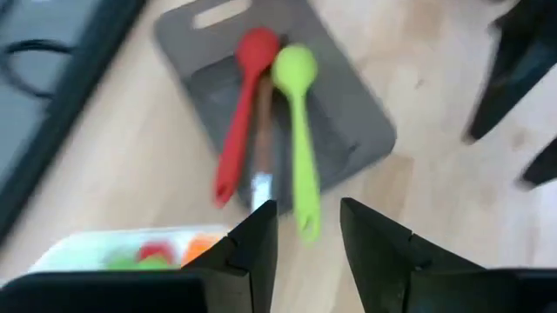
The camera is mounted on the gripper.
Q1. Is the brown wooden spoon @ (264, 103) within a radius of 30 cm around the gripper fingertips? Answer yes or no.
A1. Yes

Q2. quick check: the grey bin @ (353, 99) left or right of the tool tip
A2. right

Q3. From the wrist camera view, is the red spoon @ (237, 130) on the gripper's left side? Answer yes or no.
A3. Yes

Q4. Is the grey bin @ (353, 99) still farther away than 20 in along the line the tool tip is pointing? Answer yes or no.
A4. No

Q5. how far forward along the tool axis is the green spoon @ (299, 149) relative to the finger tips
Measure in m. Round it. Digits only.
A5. 0.10

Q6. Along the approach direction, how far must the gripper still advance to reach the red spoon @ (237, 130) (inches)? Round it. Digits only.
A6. 5

